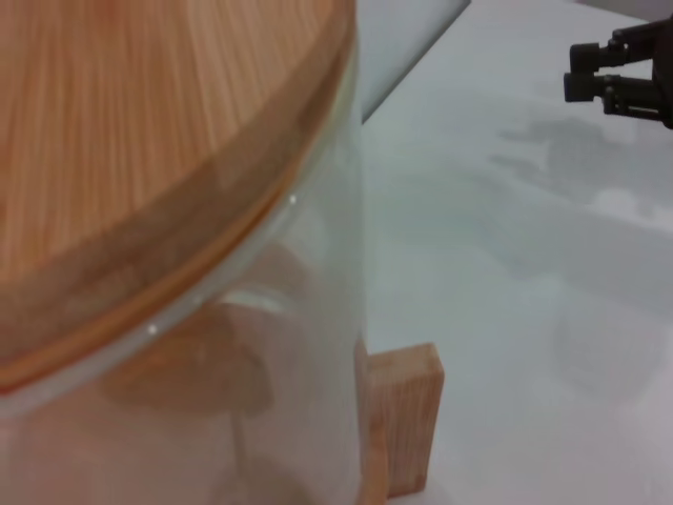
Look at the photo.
Q1. The surface at column 70, row 215 — depth?
A) 13.7 centimetres
B) 6.7 centimetres
C) 28.0 centimetres
D) 57.4 centimetres
A1. B)

Q2. Estimate how far from the lens the surface at column 494, row 114 is.
A) 35.3 centimetres
B) 51.2 centimetres
A2. B)

Q3. Tell me the distance between the camera and the surface at column 436, row 55.
A) 56.1 centimetres
B) 116.0 centimetres
A3. A)

Q4. Quick sanity check: the surface at column 507, row 210 more than 100 centimetres out from the camera?
A) Yes
B) No
A4. B)

Q5. Please report the distance between the lens and the surface at column 402, row 47.
A) 13.6 centimetres
B) 106.9 centimetres
C) 27.1 centimetres
D) 53.8 centimetres
A5. D)

Q6. Which is the more faraway one, the surface at column 598, row 129 or the surface at column 585, row 286?
A) the surface at column 598, row 129
B) the surface at column 585, row 286
A6. A)

Q7. Next, the distance between the surface at column 507, row 210 and the surface at column 585, row 286.
A) 7.6 centimetres
B) 5.4 centimetres
A7. A)

